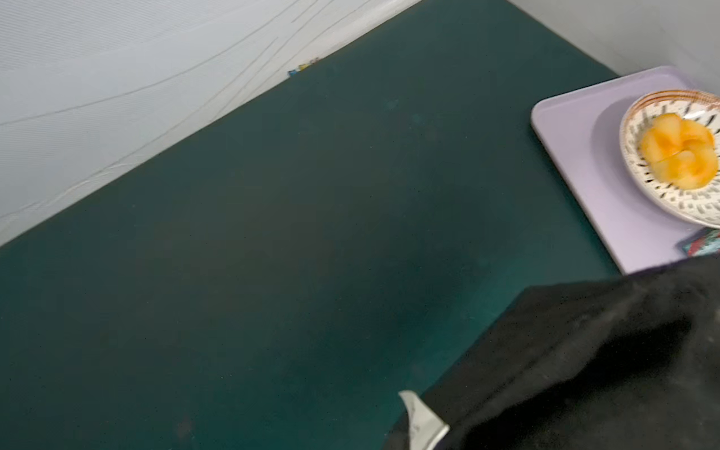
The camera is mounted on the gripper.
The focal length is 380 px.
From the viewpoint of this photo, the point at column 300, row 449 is 36.0cm away.
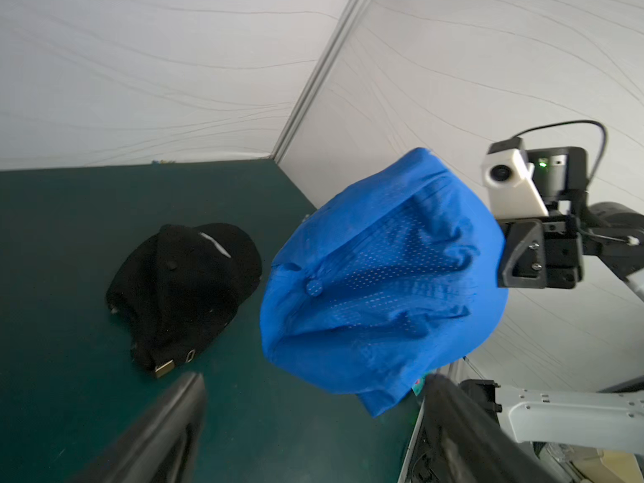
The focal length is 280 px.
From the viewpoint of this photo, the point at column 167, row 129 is 57.9cm away.
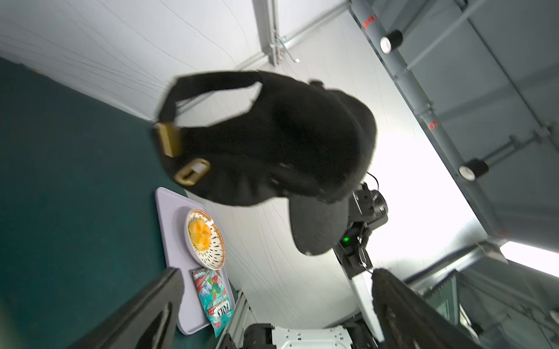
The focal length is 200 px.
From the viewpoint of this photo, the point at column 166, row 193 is 61.3cm away.
